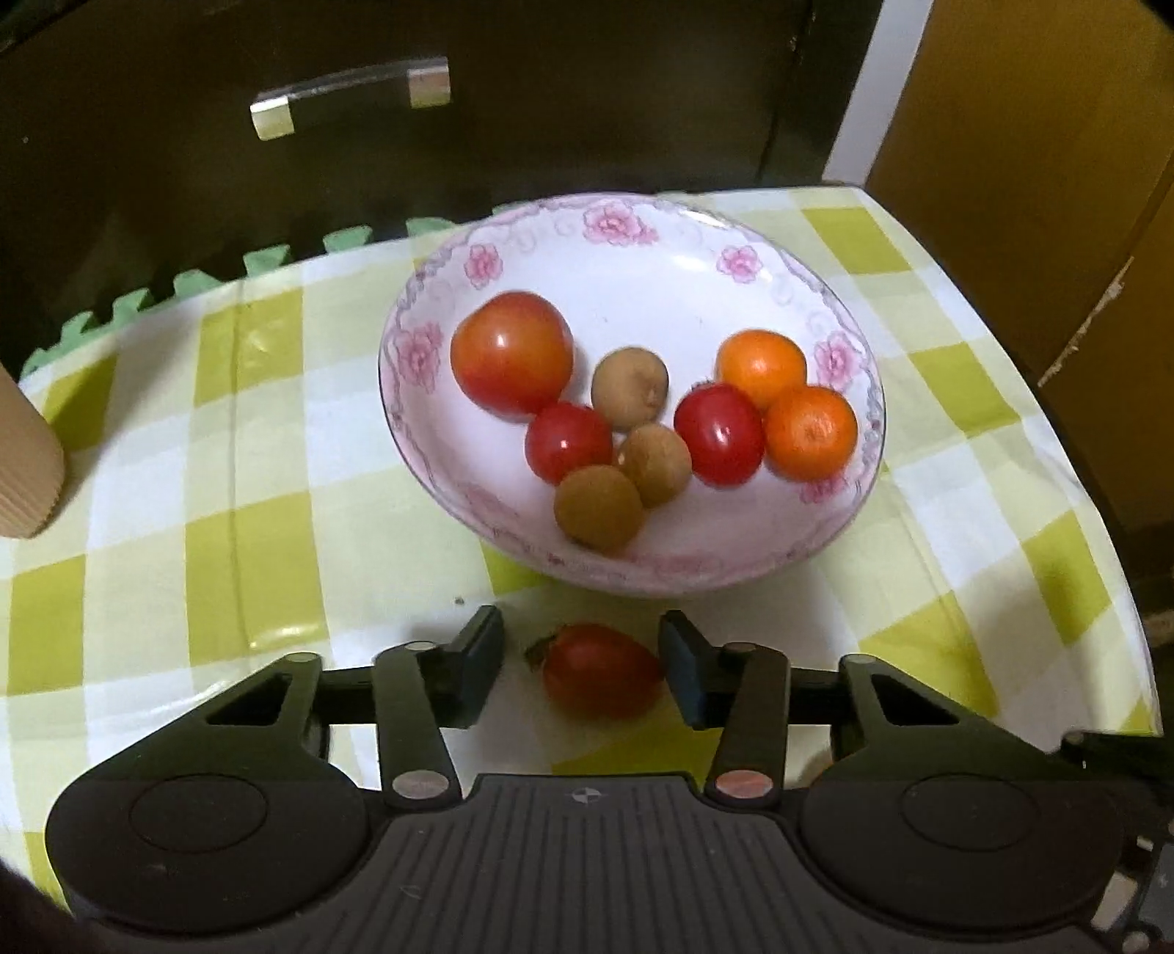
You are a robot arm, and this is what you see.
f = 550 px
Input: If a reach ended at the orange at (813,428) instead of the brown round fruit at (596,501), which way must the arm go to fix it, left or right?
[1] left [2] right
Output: 1
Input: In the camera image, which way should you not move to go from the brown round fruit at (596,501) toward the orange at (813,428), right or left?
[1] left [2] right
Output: 1
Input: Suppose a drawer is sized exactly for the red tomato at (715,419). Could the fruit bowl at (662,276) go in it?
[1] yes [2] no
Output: 2
